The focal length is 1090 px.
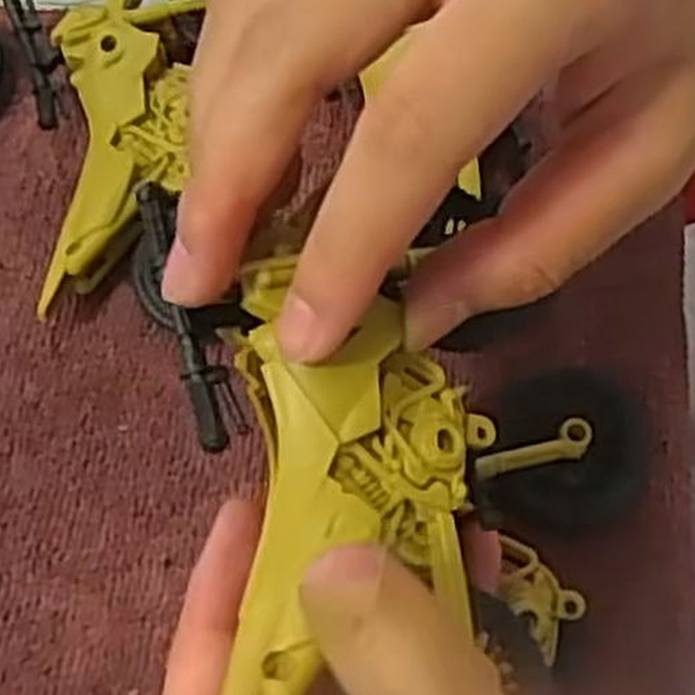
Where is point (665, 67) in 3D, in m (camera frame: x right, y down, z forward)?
(0.054, -0.047, 0.179)

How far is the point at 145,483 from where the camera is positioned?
10.54 inches

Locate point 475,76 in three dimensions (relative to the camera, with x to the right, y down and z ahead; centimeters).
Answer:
(1.9, -3.9, 15.5)

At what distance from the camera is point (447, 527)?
0.612 feet

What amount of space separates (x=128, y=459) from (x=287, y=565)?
109 mm

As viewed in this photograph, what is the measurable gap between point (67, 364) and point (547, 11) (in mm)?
170

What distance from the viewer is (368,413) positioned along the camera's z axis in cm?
18.7

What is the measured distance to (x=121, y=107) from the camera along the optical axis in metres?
0.287

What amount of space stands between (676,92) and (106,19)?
173 millimetres

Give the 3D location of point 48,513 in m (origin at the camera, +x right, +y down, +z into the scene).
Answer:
(-0.072, 0.040, 0.265)

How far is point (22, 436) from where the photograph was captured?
0.272 metres

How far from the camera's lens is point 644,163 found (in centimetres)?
18.5

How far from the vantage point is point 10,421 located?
27.4 cm

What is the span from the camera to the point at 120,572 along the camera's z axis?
260 millimetres

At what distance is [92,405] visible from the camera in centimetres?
27.6

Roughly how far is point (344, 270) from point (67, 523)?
0.128 m

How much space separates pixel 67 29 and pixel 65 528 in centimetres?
13.4
